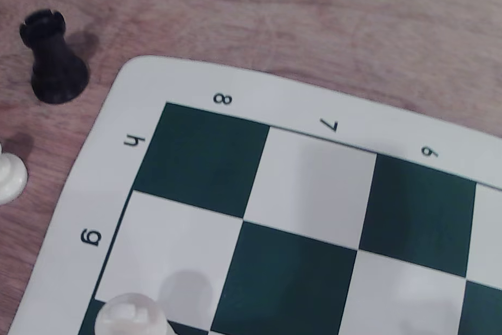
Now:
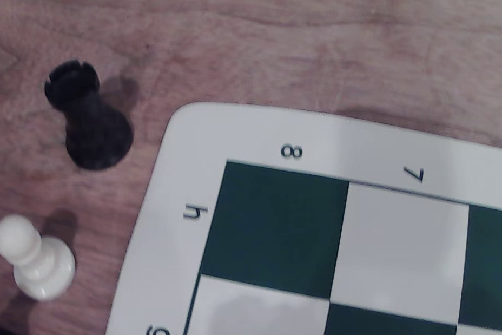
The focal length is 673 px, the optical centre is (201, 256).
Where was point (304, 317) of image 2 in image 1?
[219, 231]
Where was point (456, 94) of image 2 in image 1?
[375, 65]
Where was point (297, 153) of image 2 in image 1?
[227, 100]
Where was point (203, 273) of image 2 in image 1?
[135, 189]
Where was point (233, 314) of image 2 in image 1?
[158, 224]
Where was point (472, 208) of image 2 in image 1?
[379, 157]
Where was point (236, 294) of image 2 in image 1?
[162, 208]
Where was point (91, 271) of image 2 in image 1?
[39, 183]
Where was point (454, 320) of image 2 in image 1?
[355, 246]
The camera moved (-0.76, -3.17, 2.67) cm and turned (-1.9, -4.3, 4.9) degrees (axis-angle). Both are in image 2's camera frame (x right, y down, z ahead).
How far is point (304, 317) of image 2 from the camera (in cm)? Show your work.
In image 1: (219, 231)
Lens distortion: small
With the camera's turn undone = (219, 231) rotated by (1.9, 4.3, -4.9) degrees = (267, 205)
Disparity in y = 205 - 317 = -112 px
Pixels from centre = 205 - 256 = -51 px
Depth = (focal length * move down - pixels from centre * move ahead) / disparity = (673 * (-3.17) - (-51) * 2.67) / (-112) = (-2133.41 - (-136.17)) / (-112) = -1997.24 / (-112) = 17.8 cm
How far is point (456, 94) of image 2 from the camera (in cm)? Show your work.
In image 1: (375, 65)
Lens distortion: too large to triangulate
Depth by eye ≈ 19.4 cm
